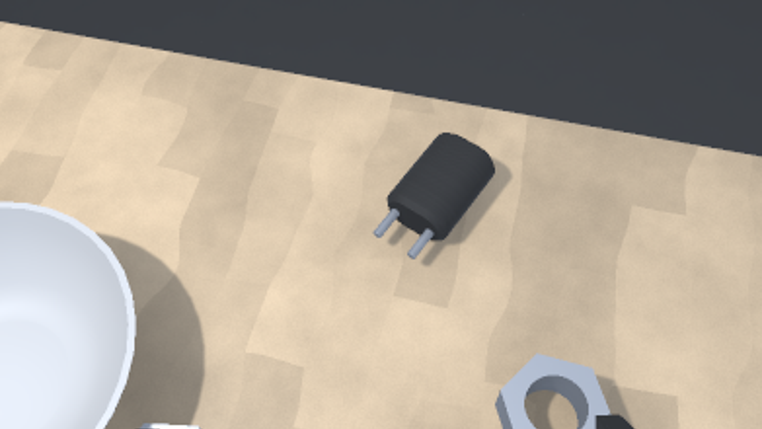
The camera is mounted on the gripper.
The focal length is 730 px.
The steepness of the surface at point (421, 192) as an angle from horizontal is 2°.
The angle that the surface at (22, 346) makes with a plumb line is 90°.
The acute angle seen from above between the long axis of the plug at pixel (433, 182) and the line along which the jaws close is 52°.
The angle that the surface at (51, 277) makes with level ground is 43°.
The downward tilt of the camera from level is 60°.
